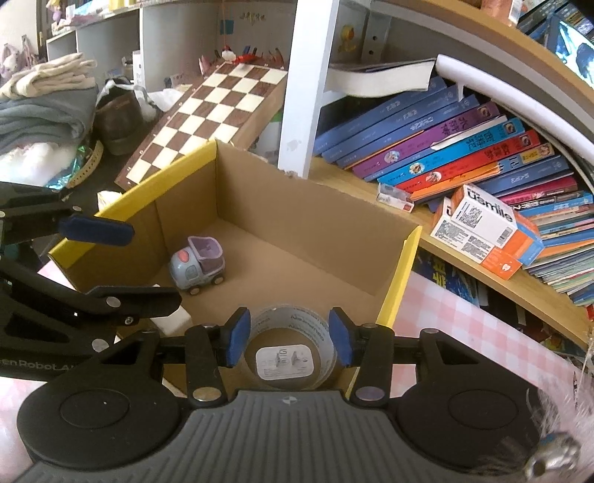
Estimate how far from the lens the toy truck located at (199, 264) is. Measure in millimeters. 271 mm
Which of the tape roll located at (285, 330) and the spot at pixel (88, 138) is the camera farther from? the spot at pixel (88, 138)
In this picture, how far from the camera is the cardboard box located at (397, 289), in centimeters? 18.1 cm
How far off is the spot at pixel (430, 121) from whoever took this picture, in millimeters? 303 mm
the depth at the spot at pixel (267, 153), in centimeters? 44.9 cm
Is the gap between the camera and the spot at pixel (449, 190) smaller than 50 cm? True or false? true
